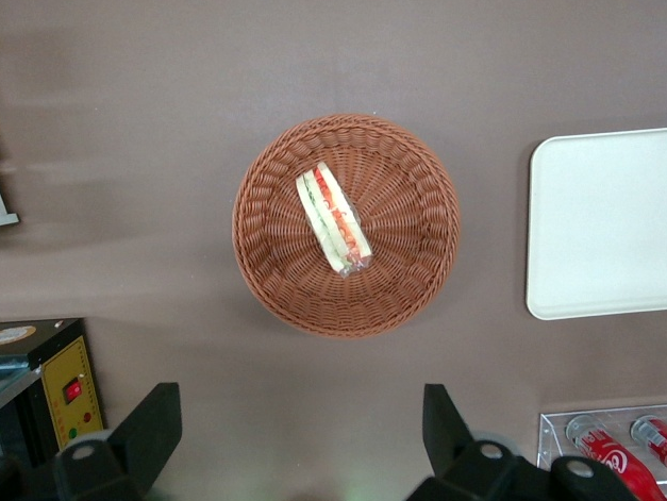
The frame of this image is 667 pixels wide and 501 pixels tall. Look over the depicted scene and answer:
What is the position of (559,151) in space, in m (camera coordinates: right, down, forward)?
(0.310, -0.136, 0.564)

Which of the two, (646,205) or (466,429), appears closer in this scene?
(466,429)

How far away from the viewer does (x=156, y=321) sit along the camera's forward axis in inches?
24.19

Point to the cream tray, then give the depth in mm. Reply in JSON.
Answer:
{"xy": [603, 226], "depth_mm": 588}

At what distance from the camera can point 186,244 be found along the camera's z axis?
1.928 ft

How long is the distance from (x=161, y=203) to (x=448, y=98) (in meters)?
0.416

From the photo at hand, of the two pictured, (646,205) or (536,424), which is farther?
(536,424)

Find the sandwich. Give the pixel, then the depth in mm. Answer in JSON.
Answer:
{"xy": [334, 220], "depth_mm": 483}

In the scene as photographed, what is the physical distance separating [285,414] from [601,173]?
58.7 cm

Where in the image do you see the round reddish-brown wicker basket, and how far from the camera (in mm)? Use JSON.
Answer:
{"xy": [269, 273], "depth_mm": 570}

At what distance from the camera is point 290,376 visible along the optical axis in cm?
63.8

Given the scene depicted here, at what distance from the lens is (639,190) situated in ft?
1.894

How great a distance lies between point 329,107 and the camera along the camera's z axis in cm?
54.9

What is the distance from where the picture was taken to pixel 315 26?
52.7 centimetres

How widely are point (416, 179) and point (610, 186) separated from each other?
0.919ft

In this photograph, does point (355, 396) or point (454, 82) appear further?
point (355, 396)

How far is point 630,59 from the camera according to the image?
541mm

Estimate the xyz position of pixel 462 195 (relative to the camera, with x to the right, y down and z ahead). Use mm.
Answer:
(180, -77, 578)

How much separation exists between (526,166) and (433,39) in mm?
211

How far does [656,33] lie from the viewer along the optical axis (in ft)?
1.755
